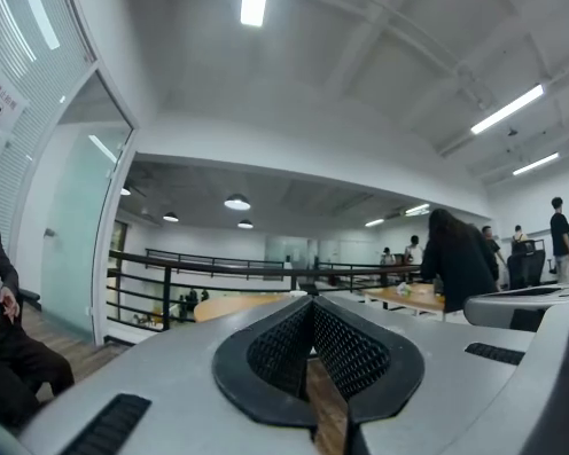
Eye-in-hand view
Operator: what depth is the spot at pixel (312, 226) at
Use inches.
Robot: It's roughly 274.7in from the lens.
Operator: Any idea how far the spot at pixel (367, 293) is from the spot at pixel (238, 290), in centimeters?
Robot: That's roughly 139.1cm.
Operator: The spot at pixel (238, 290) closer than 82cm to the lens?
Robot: No
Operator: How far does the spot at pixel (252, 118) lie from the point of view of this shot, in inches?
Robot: Estimated at 80.3in.
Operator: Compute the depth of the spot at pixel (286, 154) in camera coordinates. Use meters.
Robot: It's roughly 2.011m from the lens.
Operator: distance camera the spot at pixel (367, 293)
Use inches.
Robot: It's 68.1in away.
